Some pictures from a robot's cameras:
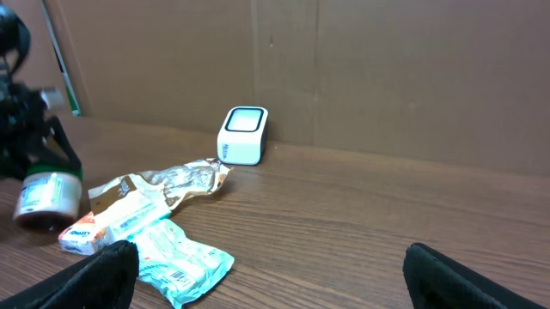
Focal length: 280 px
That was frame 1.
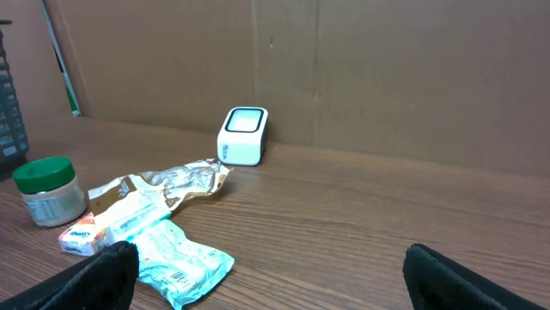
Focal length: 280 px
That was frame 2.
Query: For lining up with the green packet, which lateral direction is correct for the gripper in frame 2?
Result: Left
